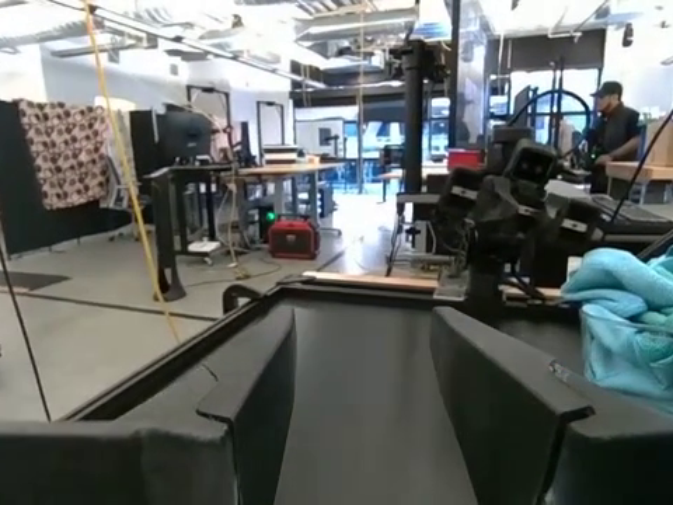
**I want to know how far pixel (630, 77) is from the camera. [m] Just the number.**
5.215

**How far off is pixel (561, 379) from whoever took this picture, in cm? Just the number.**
7.0

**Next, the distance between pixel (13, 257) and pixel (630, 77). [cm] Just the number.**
713.3

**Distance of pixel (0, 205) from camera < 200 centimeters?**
No.

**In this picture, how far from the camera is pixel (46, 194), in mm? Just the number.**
5036

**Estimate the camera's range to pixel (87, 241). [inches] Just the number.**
221.0

